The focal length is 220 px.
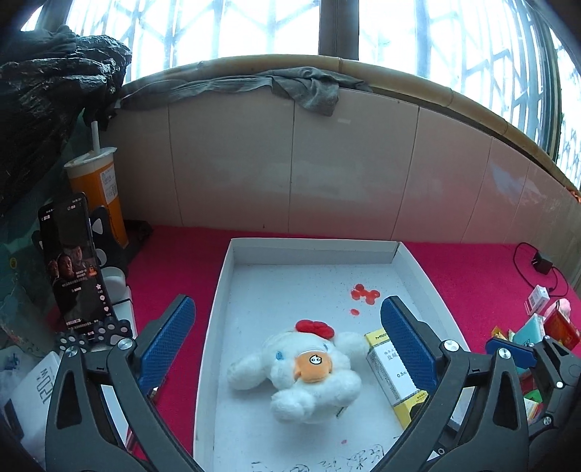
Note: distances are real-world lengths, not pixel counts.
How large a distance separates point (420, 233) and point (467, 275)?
5.12 inches

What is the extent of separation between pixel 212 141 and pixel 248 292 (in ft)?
0.752

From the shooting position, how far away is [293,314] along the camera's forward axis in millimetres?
250

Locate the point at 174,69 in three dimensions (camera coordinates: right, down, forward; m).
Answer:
(-0.185, -0.276, 0.253)

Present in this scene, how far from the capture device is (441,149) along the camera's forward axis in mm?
301

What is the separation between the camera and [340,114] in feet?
0.940

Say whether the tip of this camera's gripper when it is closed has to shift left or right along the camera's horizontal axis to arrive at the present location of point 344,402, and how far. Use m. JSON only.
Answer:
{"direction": "right", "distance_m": 0.039}

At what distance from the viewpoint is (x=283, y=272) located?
1.007 feet

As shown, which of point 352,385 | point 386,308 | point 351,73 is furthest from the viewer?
point 351,73

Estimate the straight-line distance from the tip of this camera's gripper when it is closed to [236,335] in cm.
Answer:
12.5

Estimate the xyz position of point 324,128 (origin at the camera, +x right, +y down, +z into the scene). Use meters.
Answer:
(0.055, -0.162, 0.299)

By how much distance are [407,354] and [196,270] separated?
288mm

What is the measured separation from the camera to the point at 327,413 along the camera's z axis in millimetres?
124

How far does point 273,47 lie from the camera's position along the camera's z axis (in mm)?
385

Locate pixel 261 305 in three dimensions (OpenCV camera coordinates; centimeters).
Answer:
(-3.1, 8.0, 25.8)

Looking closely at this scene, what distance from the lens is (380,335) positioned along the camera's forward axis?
0.655 ft

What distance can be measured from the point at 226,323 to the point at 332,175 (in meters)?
0.262

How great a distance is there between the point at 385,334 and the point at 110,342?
0.955 feet

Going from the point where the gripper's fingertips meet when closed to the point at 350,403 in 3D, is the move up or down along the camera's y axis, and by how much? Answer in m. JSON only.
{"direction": "down", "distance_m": 0.082}

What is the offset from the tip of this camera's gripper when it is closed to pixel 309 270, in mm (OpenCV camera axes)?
(32, 11, 182)

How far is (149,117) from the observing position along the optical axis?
0.278 metres

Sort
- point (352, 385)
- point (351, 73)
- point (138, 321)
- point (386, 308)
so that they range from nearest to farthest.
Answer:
point (386, 308) → point (352, 385) → point (138, 321) → point (351, 73)

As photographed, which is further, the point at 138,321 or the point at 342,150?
the point at 342,150

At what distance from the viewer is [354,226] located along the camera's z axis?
0.388 m

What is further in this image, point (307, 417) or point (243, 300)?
point (243, 300)

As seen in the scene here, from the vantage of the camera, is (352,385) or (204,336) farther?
(204,336)

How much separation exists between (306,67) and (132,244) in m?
0.382
